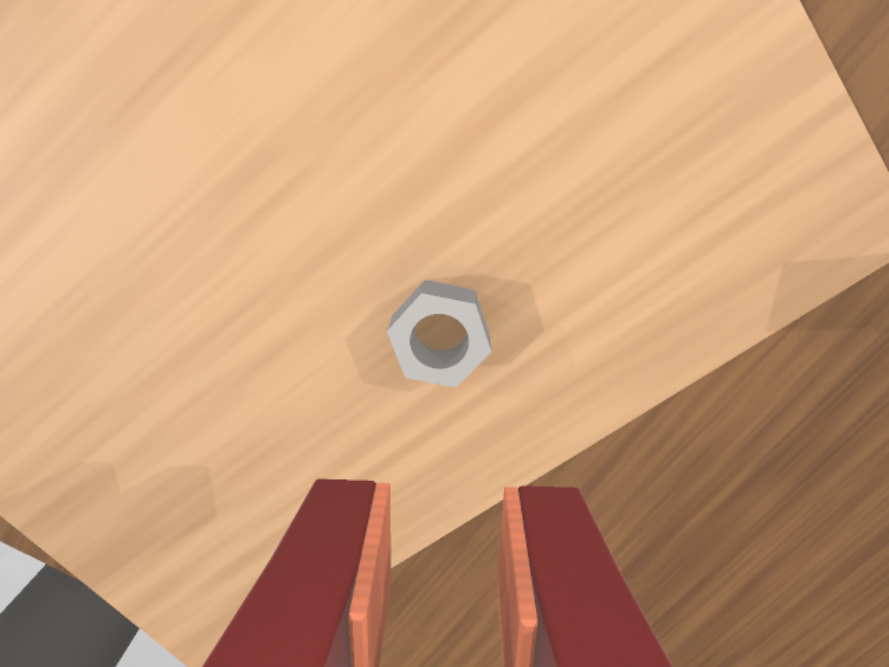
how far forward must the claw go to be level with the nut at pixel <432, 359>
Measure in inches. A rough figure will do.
3

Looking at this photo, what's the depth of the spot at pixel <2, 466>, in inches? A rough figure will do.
8

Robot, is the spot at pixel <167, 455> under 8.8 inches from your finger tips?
yes

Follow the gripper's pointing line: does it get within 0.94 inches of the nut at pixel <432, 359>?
yes

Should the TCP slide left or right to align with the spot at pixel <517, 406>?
right

